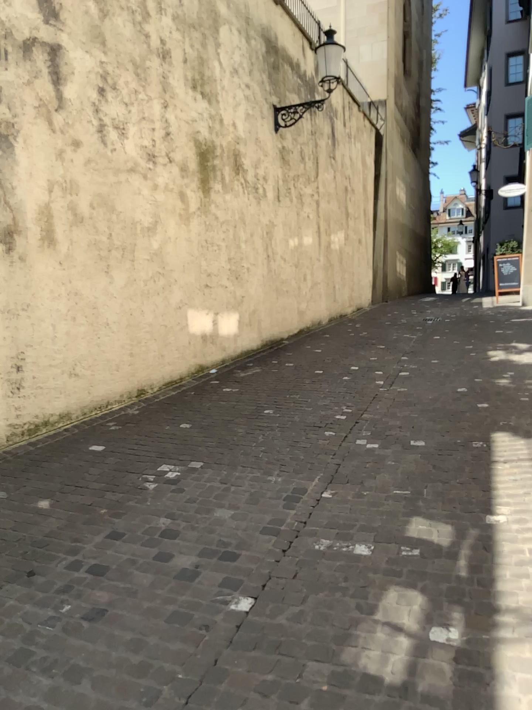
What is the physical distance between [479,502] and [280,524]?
3.83ft

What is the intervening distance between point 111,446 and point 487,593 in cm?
303

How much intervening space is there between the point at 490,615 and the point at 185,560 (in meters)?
1.43

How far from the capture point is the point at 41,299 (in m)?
4.97

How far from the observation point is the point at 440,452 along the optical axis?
4336 millimetres

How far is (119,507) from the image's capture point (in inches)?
139

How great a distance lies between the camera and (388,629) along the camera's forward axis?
2320 millimetres

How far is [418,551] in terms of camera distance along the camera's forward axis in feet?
9.50

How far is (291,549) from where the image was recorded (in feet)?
9.97

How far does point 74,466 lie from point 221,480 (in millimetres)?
1085

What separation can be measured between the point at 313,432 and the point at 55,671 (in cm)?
311

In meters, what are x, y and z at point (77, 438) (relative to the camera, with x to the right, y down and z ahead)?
(-1.55, 0.70, 4.80)

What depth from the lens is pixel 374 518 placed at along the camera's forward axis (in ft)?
10.9

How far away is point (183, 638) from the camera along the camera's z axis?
7.68 ft

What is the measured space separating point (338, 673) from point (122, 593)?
106 cm

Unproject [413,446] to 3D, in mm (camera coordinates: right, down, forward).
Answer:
(1125, 722, 4520)

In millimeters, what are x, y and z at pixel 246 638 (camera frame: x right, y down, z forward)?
(-82, 1136, 2336)

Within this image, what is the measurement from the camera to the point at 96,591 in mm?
2650
